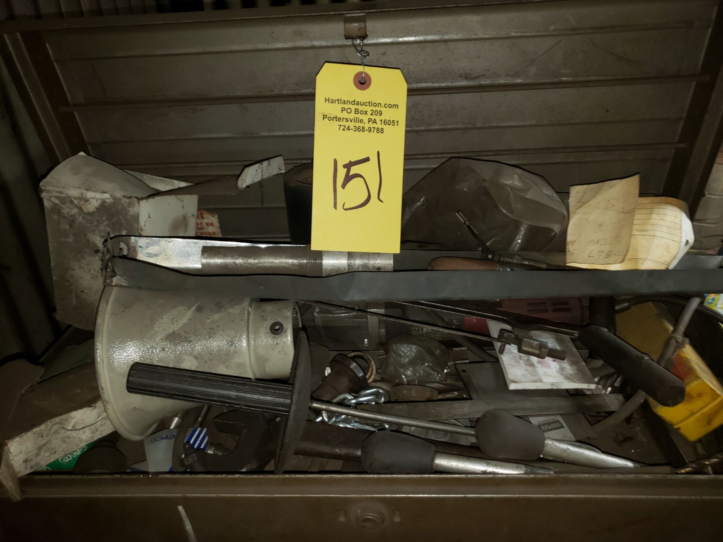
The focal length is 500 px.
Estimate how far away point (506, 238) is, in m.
0.38
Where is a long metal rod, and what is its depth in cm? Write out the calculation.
Position in the image: (407, 322)
Edge pixels: (294, 300), (505, 342)
Size in pixels = √((505 - 294)² + (342 - 300)²) = 215 px
True size ≈ 15.6 cm
Distance = focal length × true size / size in pixels = 500 × 15.6 / 215 = 36.3 cm
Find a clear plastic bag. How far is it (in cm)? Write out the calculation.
Position in the image: (484, 206)
Edge pixels: (403, 201), (567, 213)
Size in pixels = √((567 - 403)² + (213 - 201)²) = 164 px
True size ≈ 12.5 cm
Distance = focal length × true size / size in pixels = 500 × 12.5 / 164 = 38.1 cm
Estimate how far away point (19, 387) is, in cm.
32.7
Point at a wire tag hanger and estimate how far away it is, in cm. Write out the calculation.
Position in the image: (361, 55)
Edge pixels: (358, 37), (364, 83)
Size in pixels = √((364 - 358)² + (83 - 37)²) = 46 px
True size ≈ 3.3 cm
Distance = focal length × true size / size in pixels = 500 × 3.3 / 46 = 35.9 cm
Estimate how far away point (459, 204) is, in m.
0.39
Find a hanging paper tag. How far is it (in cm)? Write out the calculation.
Position in the image: (358, 159)
Edge pixels: (355, 251), (359, 68)
Size in pixels = √((359 - 355)² + (251 - 68)²) = 183 px
True size ≈ 11.4 cm
Distance = focal length × true size / size in pixels = 500 × 11.4 / 183 = 31.1 cm
